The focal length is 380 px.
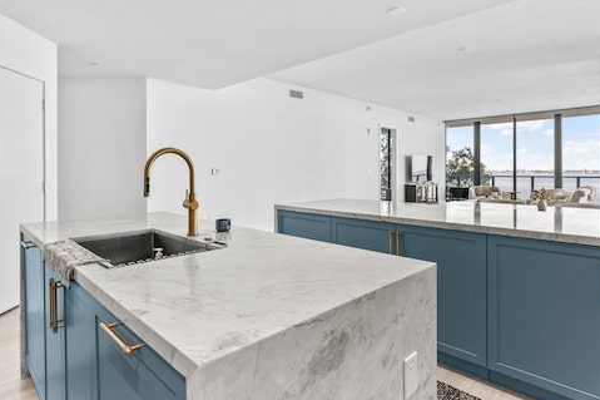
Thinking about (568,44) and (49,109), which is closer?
(49,109)

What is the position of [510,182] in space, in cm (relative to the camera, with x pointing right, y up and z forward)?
(573, 51, 1086)

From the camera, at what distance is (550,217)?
249cm

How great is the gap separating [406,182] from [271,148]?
469cm

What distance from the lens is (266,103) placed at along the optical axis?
20.3 ft

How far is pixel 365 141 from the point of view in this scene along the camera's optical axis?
8.30 meters

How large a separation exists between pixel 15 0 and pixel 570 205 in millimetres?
4558

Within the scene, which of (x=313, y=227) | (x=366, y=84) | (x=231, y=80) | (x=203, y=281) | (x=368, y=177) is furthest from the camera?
(x=368, y=177)

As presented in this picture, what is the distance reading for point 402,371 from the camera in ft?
3.98

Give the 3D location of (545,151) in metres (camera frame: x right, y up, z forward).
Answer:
(6.29, 1.29, 10.22)

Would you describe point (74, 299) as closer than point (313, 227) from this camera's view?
Yes

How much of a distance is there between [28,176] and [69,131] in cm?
164

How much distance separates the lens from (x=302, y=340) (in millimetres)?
867

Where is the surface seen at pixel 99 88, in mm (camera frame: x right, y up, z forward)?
(-2663, 1481, 4827)

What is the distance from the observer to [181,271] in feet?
4.07

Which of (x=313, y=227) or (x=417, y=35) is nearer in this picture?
(x=313, y=227)

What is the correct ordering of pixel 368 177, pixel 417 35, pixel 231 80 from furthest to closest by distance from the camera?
1. pixel 368 177
2. pixel 231 80
3. pixel 417 35

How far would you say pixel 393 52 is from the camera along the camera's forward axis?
4.78 m

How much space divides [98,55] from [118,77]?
3.15 ft

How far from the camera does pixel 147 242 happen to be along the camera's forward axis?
203 centimetres

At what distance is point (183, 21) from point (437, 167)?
9698 mm

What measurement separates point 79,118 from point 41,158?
1.52 meters

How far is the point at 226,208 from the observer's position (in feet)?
18.7
